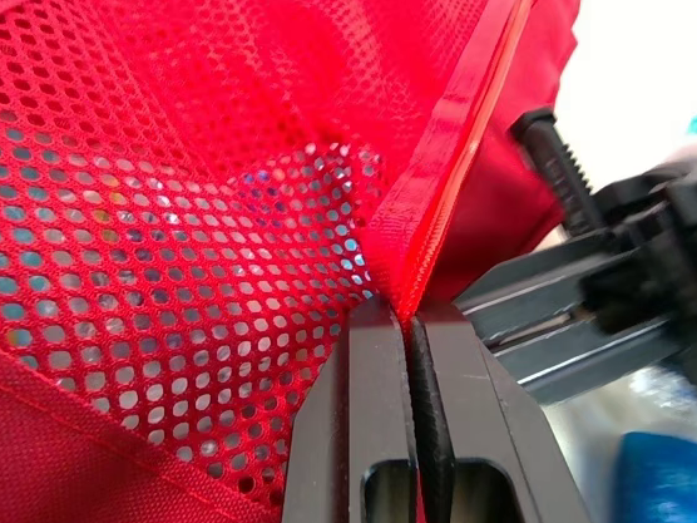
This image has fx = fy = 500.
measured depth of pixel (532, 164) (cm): 14.2
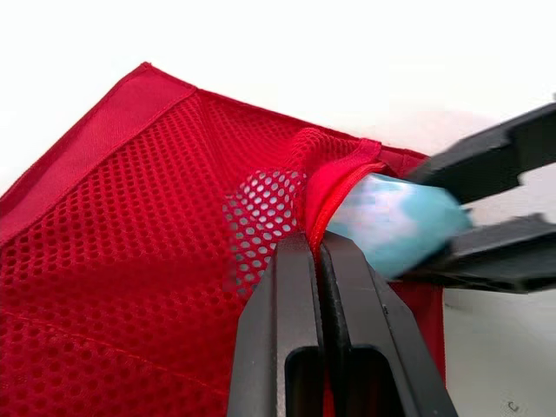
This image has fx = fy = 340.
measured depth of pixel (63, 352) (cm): 9.1
